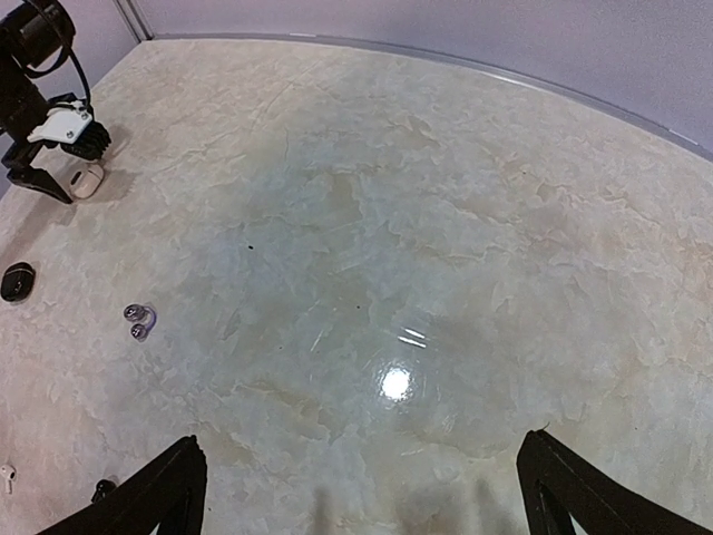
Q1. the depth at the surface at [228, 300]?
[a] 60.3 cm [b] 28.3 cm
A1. b

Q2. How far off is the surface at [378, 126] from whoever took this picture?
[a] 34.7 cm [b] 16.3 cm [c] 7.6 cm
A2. a

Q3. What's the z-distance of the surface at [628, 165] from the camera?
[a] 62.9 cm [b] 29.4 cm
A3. b

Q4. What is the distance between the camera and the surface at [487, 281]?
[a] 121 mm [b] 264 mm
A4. b

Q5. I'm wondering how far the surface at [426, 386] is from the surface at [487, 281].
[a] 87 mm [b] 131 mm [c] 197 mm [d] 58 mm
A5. a

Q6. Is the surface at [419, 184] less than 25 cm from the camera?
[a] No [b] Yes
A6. a

